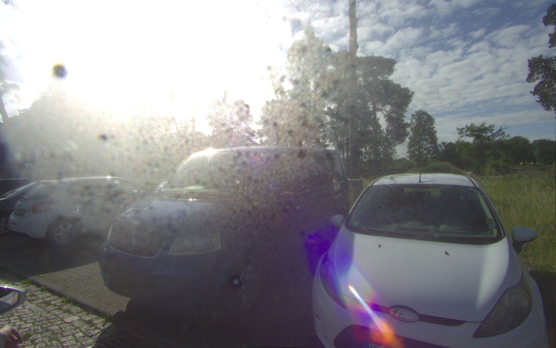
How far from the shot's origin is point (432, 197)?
310 cm

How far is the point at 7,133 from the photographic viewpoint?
19.2 metres

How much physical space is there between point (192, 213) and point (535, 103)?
1856 inches

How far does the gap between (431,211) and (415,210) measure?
0.53 m

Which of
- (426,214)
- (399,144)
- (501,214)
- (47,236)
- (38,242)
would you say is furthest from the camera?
(399,144)

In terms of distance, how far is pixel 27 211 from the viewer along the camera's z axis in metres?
6.09

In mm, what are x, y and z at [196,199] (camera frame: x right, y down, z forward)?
(-905, 220, 3157)

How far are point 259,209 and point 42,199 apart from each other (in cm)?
565

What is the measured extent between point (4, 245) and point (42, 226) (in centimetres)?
148

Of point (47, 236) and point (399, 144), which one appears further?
point (399, 144)

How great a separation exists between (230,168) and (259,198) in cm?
178

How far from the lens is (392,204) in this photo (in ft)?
15.5

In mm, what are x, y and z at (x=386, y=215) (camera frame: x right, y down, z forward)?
(1549, 488, 4062)

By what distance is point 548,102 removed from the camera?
3425 centimetres

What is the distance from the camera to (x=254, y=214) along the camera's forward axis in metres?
3.21

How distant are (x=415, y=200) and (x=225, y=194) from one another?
10.4 ft

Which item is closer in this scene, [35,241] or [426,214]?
[426,214]

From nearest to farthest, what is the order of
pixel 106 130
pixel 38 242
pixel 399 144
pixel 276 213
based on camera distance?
1. pixel 276 213
2. pixel 38 242
3. pixel 106 130
4. pixel 399 144

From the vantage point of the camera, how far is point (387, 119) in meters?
45.7

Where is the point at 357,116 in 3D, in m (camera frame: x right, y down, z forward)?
(4.27, -3.25, 15.30)

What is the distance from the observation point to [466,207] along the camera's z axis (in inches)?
167

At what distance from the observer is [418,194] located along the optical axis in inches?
125

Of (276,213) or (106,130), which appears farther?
(106,130)
